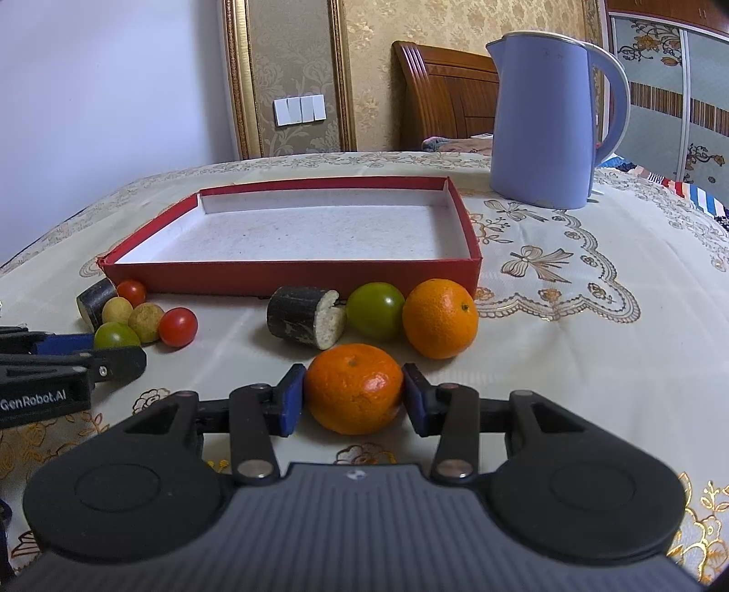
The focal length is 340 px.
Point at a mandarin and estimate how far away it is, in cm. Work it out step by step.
Pixel: (354, 387)
Edge pixels: (305, 389), (402, 389)
Size in the image = 402 - 305 = 97 px
Physical size: about 3.7 cm
Depth = focal length * physical size / size in the image = 340 * 3.7 / 97 = 13.0 cm
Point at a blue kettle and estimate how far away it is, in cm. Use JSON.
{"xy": [544, 122], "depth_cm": 33.1}
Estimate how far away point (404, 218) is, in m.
0.342
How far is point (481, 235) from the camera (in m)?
0.307
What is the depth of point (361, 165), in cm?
56.2
